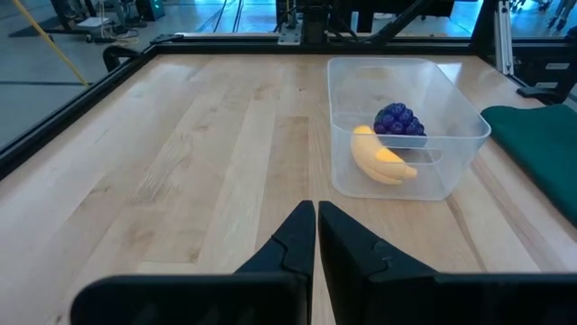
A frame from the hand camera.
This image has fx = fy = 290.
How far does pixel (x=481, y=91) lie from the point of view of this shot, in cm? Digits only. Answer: 49.0
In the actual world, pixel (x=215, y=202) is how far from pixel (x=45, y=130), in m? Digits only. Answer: 0.281
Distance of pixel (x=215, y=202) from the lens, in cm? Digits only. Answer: 29.6
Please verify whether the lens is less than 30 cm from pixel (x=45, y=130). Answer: No
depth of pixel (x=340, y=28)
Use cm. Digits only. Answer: 67.7
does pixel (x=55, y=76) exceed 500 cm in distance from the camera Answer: No
